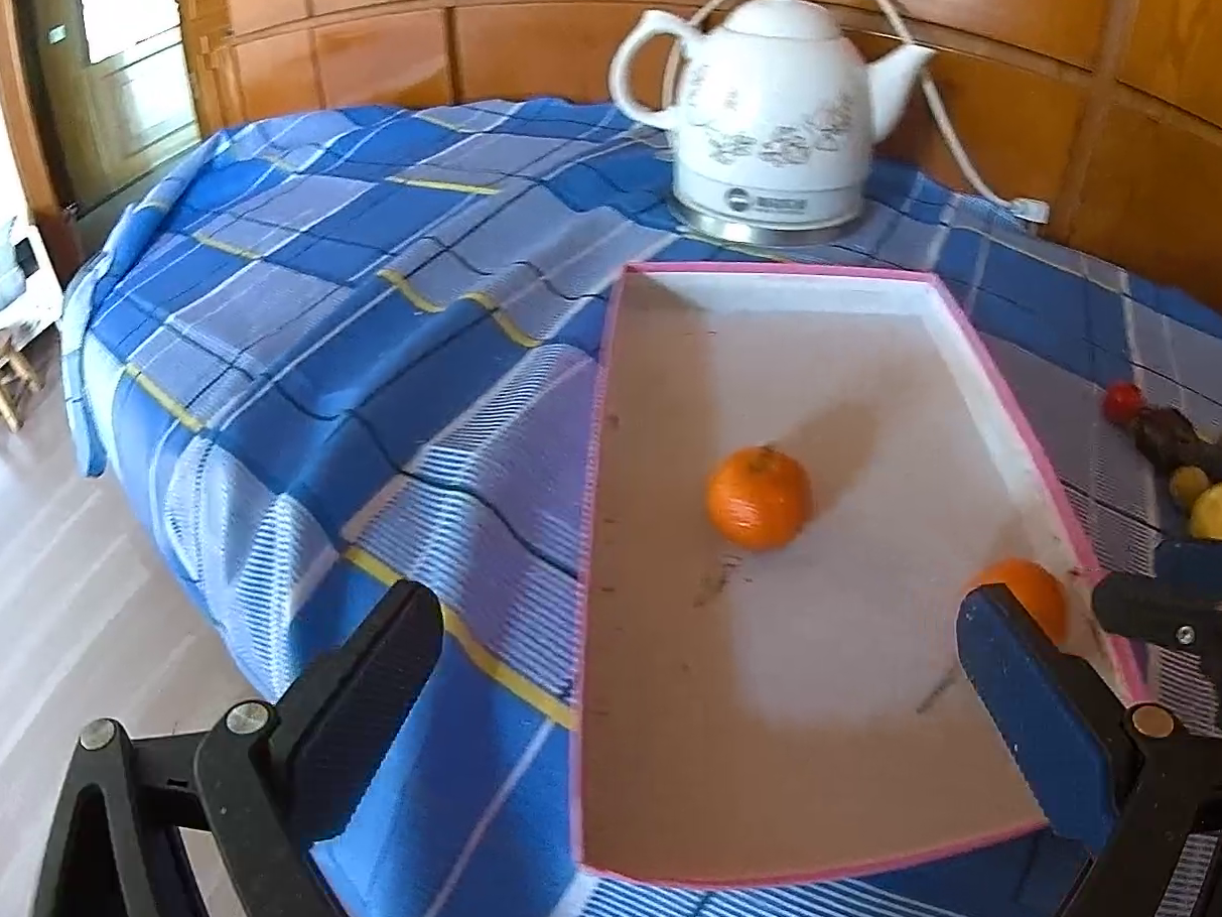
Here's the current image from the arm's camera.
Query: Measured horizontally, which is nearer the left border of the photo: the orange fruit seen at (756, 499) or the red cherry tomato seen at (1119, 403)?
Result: the orange fruit
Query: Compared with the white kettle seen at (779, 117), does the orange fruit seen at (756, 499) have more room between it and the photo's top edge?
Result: yes
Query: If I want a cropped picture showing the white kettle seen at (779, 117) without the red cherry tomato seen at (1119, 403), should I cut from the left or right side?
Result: right
